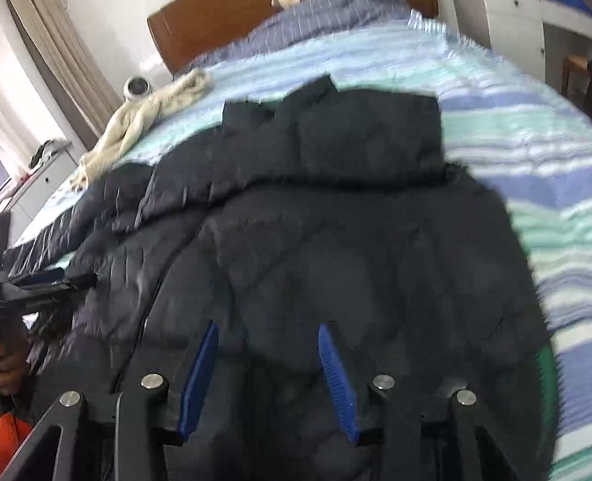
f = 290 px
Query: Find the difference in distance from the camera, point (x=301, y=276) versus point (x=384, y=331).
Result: Behind point (x=384, y=331), at a greater camera distance, sits point (x=301, y=276), by 1.3 inches.
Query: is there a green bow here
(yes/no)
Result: no
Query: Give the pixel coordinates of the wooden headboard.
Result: (x=235, y=17)
